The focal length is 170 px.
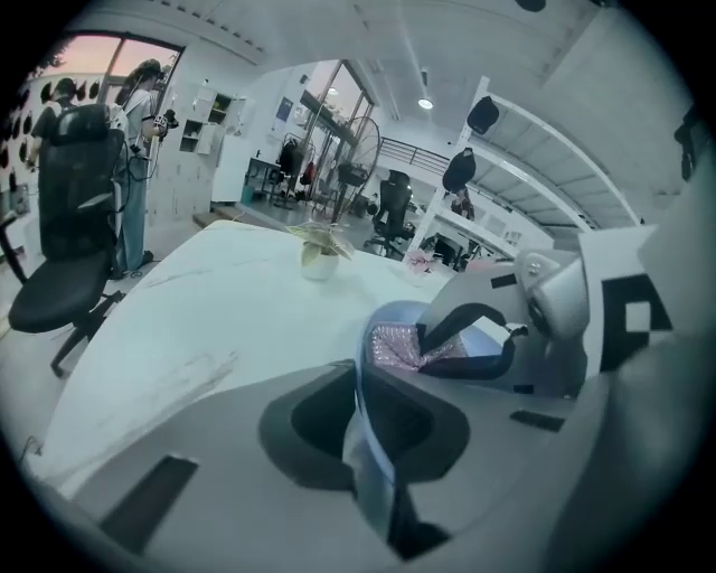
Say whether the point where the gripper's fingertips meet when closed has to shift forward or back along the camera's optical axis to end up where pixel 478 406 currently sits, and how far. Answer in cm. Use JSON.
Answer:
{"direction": "back", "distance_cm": 6.4}

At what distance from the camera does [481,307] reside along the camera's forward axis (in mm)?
93

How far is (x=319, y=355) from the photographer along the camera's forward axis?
0.135 metres

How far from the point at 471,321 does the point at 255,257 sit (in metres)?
0.272

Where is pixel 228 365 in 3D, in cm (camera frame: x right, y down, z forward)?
(-9.0, 5.8, 9.4)

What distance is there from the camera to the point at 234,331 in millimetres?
118

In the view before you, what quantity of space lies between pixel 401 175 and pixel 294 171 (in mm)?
2535

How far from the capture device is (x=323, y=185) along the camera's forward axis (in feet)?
11.710

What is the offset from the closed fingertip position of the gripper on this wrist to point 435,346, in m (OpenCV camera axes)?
(0.057, -0.001, 0.018)

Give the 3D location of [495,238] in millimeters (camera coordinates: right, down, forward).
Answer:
(781, -250, 788)

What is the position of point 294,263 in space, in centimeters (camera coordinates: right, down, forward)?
(-10.0, -3.1, 26.0)

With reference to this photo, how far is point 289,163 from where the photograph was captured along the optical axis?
2984 mm

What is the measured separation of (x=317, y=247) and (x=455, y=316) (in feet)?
0.550

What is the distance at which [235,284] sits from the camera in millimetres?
164

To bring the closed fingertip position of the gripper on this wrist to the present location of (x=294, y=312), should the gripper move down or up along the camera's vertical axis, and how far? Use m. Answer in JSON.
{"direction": "up", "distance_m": 0.022}

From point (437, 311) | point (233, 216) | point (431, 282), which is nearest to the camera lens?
point (437, 311)

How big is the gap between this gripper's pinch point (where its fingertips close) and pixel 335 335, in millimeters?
61

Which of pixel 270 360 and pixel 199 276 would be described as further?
pixel 199 276

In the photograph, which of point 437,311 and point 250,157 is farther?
point 250,157

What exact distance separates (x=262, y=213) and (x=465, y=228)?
2.474 metres

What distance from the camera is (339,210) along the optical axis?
4.160 feet

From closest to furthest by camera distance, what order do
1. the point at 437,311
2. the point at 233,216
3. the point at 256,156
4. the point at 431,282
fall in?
1. the point at 437,311
2. the point at 431,282
3. the point at 233,216
4. the point at 256,156

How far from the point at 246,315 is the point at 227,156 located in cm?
289.1

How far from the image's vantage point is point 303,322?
160 millimetres

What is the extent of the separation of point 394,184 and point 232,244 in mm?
2060

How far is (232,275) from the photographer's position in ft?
0.569

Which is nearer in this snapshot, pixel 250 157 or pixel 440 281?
pixel 440 281
